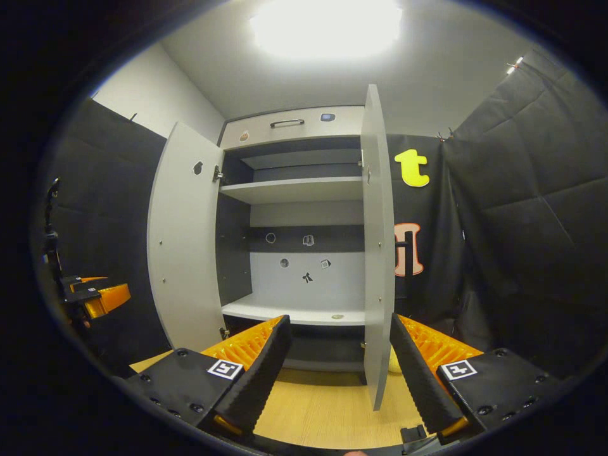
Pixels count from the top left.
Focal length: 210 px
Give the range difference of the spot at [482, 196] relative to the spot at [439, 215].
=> About -11.6 in.
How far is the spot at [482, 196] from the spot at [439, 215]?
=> About 12.2 in.
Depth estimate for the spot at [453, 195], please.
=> About 33.8 in.
